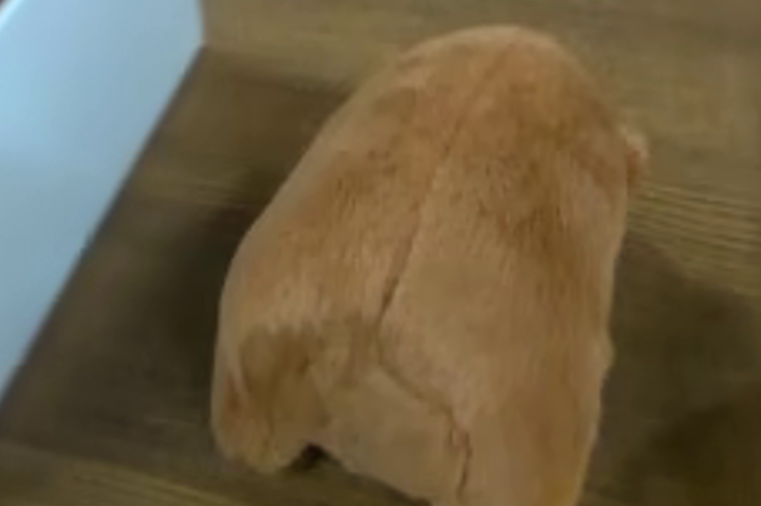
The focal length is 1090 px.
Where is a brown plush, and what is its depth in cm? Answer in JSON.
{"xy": [414, 340], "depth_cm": 19.5}
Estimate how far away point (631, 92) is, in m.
0.342
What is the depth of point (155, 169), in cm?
32.3
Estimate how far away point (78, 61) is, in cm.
27.1
